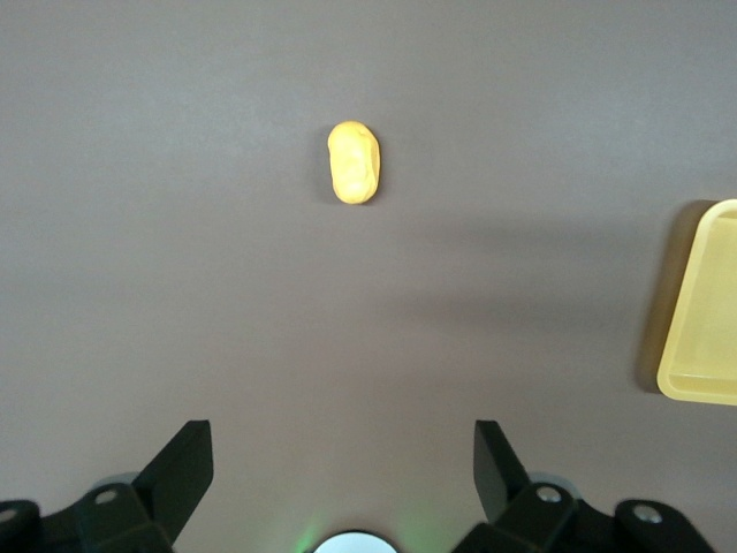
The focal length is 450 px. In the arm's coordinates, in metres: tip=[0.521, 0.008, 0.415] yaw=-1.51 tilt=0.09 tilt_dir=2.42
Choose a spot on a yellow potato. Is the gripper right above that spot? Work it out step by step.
Yellow potato: pixel (351, 143)
Where the gripper would land: (384, 280)
Error right in the image ≈ -0.030 m
Error up in the image ≈ 0.162 m
Image right, in the arm's axes = (cos(yaw), sin(yaw)) = (cos(-1.51), sin(-1.51)) = (0.061, -0.998)
Image up, in the arm's axes = (-sin(yaw), cos(yaw)) = (0.998, 0.061)
Move = error right · image right + error up · image up = -0.030 · (0.061, -0.998) + 0.162 · (0.998, 0.061) = (0.160, 0.040) m
Target = tip + move = (0.521, 0.008) + (0.160, 0.040) = (0.681, 0.048) m
Length of the move = √(0.160² + 0.040²) = 0.165 m
Lined up (within 0.02 m)? 0.165 ≥ 0.02, so no
